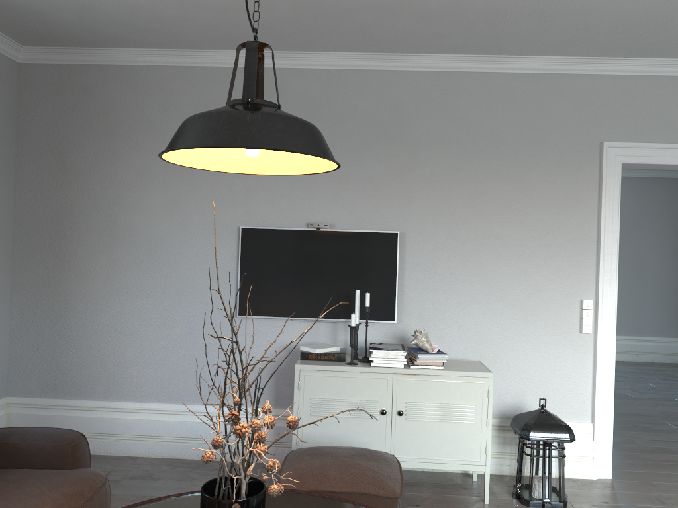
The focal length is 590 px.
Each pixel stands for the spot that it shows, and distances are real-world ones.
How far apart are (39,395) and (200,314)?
125 cm

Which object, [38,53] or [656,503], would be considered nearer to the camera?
[656,503]

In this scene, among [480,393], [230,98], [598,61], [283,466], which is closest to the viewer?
[230,98]

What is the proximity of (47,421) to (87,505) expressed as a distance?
1843 mm

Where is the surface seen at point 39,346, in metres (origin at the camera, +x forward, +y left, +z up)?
(4.02, 2.05, -0.66)

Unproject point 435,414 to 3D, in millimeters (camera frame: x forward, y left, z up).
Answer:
(3388, -556, -948)

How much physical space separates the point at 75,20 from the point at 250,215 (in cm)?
156

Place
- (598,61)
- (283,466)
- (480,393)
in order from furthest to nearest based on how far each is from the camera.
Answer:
(598,61) → (480,393) → (283,466)

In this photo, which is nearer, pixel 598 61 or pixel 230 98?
pixel 230 98

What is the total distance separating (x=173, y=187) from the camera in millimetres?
3987

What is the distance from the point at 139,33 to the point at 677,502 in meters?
4.33

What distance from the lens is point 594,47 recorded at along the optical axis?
3.62m

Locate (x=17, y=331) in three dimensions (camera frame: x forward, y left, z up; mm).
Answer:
(4031, 2207, -556)

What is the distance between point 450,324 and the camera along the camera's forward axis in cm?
390

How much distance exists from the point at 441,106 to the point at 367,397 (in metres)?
1.96

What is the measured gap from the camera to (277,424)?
3920 millimetres

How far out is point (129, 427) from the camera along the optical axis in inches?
155

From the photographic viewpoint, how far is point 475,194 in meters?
3.90

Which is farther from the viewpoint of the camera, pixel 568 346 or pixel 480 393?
pixel 568 346

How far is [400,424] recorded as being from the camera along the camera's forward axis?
134 inches

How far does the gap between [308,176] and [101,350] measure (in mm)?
1842

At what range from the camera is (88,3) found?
322 cm

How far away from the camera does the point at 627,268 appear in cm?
843
